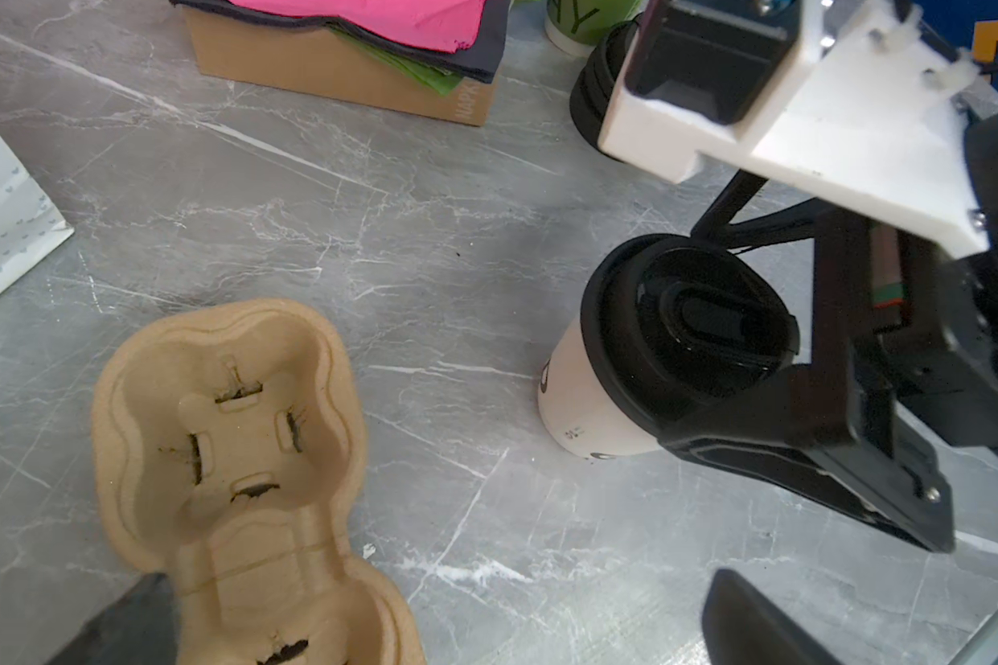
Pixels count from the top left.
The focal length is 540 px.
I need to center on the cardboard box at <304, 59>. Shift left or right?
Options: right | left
left
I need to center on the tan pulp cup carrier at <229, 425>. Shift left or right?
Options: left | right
left
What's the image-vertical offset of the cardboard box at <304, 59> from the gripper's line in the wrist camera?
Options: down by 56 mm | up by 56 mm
up by 56 mm
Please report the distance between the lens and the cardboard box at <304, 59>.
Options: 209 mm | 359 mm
359 mm
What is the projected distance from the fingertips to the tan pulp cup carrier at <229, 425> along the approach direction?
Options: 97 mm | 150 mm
150 mm
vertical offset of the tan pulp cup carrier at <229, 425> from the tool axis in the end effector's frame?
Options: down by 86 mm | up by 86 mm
down by 86 mm
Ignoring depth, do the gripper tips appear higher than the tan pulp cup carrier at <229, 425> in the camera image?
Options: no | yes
no
